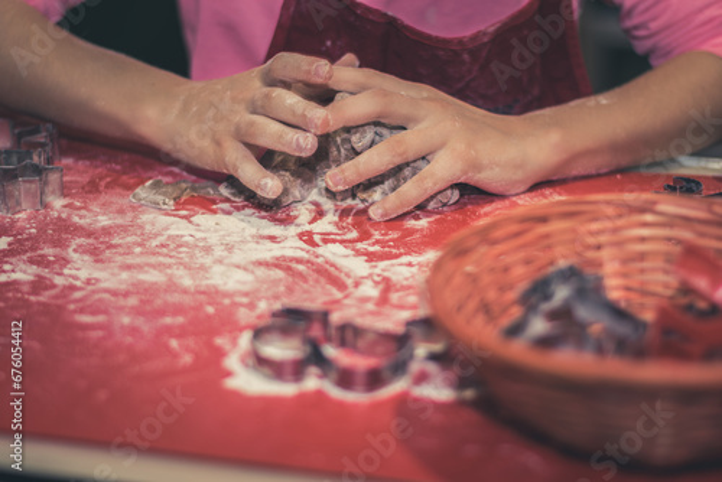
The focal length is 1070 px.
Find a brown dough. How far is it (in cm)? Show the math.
Position in the image: (329, 159)
Endpoints: (220, 188), (457, 188)
Span in the image = 457 − 220 = 237 px
Physical span ≈ 15.5 cm
Distance = focal length × physical span ÷ span in the image = 1070 × 15.5 ÷ 237 = 70.0 cm
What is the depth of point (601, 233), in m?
0.534
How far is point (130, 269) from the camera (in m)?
0.601
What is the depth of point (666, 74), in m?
0.790
